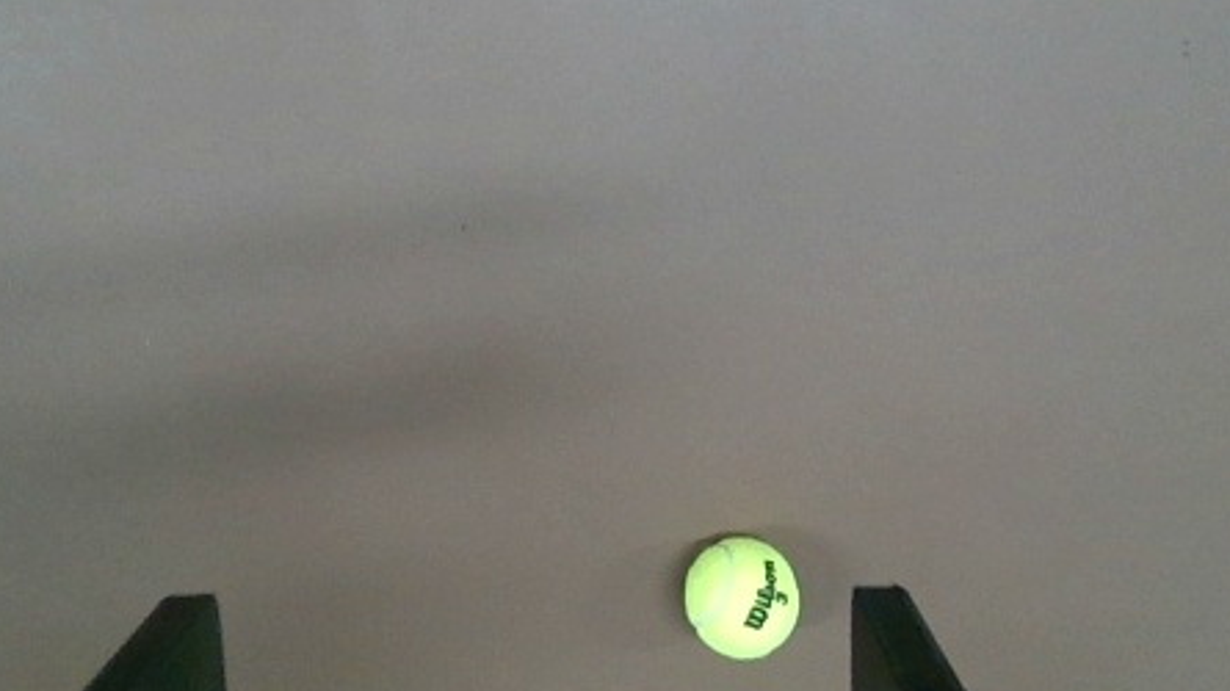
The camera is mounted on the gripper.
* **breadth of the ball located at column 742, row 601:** 6.8 centimeters.
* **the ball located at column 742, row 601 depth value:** 61.8 centimeters.
